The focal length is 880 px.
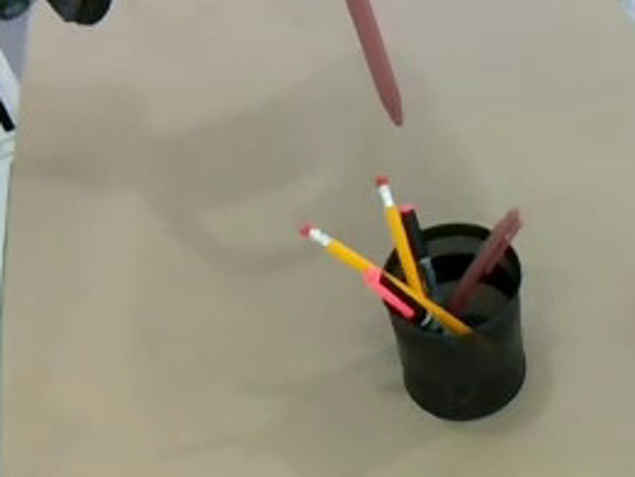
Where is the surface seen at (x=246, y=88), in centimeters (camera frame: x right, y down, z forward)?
(-6.8, -14.0, 82.2)

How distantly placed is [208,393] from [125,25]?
500 millimetres

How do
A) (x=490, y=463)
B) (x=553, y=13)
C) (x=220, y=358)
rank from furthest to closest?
(x=553, y=13) → (x=220, y=358) → (x=490, y=463)

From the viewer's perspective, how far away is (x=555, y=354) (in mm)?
566

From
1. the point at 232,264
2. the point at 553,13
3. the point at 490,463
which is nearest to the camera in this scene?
the point at 490,463

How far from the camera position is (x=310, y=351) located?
613 mm

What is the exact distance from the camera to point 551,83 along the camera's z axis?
29.13 inches

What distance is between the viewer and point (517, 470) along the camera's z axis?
0.519 m

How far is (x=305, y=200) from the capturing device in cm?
71.1

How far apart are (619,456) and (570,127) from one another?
298mm

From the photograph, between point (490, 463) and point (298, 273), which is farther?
point (298, 273)

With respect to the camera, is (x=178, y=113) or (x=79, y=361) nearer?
(x=79, y=361)

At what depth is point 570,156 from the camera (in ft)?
2.232

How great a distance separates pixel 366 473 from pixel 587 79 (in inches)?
15.83

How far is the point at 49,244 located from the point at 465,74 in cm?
39.2

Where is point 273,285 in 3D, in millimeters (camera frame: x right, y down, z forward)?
(-33, 35, 660)

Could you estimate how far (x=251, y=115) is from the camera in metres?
0.796

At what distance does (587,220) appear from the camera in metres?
0.634

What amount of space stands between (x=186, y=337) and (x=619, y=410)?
0.313 meters

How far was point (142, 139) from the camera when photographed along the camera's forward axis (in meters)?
0.809

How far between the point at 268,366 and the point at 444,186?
200mm

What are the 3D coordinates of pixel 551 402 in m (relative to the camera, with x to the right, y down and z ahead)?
(0.148, 0.104, 0.543)

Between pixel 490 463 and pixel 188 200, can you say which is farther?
pixel 188 200
